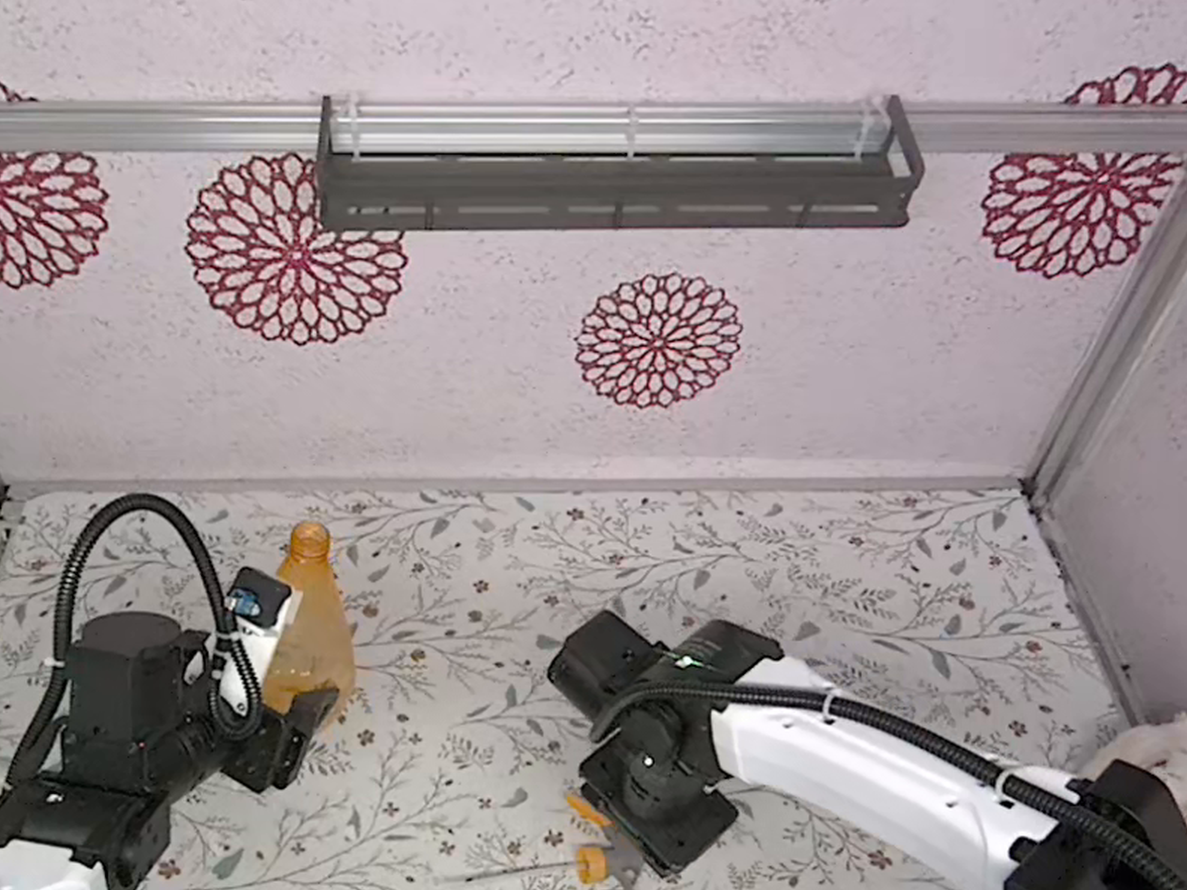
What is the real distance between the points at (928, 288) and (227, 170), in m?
0.680
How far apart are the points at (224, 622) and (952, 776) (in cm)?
42.2
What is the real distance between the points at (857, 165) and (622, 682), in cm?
53.6
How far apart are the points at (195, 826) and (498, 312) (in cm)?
57.2
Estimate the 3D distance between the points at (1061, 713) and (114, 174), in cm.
100.3
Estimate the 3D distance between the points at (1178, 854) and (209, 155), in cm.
88.8
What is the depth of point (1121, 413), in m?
1.154
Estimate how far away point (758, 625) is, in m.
1.124
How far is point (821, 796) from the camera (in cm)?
58.3
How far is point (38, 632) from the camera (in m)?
1.111
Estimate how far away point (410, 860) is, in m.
0.957
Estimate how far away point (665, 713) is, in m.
0.640
